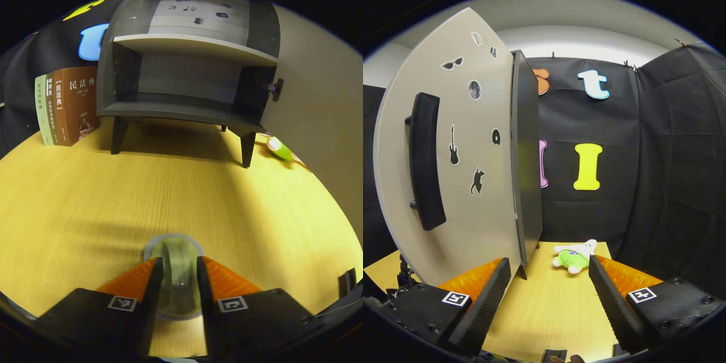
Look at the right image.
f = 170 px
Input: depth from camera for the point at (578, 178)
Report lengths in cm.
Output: 82.2 cm
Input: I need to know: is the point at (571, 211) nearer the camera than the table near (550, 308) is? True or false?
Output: false
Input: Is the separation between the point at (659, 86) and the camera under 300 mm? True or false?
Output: false
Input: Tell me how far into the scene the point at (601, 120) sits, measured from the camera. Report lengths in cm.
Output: 75.5 cm
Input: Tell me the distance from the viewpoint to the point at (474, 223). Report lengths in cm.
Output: 21.5 cm
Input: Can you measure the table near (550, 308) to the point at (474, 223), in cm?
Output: 38.4 cm
